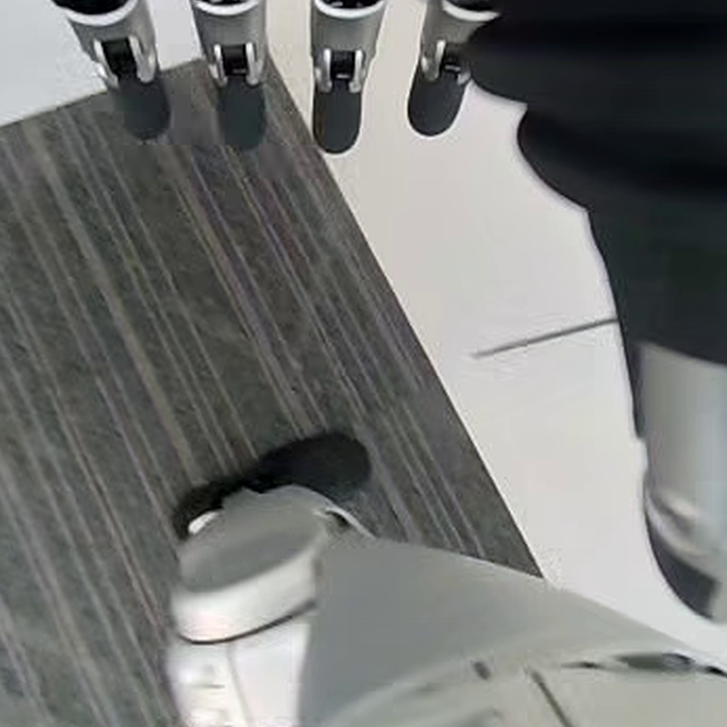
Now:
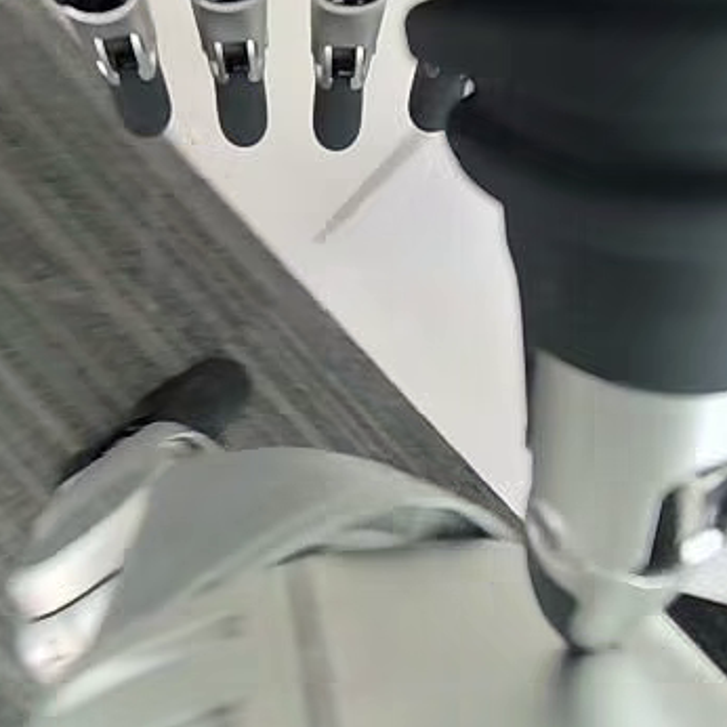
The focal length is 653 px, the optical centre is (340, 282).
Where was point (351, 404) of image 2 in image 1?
[458, 514]
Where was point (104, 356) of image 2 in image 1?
[243, 399]
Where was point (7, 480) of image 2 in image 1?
[133, 489]
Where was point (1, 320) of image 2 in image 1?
[165, 341]
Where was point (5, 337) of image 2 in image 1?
[165, 357]
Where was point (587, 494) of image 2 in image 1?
on the gripper
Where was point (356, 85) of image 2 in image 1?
on the gripper
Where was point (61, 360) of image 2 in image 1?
[206, 392]
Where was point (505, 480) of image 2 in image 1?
hidden
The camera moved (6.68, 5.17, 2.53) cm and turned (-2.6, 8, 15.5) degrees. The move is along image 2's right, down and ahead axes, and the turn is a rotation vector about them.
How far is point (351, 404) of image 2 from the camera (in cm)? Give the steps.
Same point in image 1: (458, 514)
Lens distortion: small
Without the rotation = (458, 514) rotated by (2.6, -8, -15.5) degrees = (417, 451)
Parallax in x = 417 - 351 = 66 px
Pixels from centre = 417 - 340 = 77 px
Depth = (focal length · move right - pixels from centre · move ahead) / parallax = (653 · 6.68 - 77 · 2.53) / 66 = (4362.04 - 194.81) / 66 = 4167.23 / 66 = 63.1 cm
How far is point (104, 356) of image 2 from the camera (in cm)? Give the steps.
Same point in image 1: (243, 399)
Lens distortion: small
Without the rotation = (243, 399) rotated by (2.6, -8, -15.5) degrees = (182, 406)
Parallax in x = 182 - 104 = 78 px
Pixels from centre = 182 - 340 = -158 px
Depth = (focal length · move right - pixels from centre · move ahead) / parallax = (653 · 6.68 - (-158) · 2.53) / 78 = (4362.04 - (-399.74)) / 78 = 4761.78 / 78 = 61.0 cm
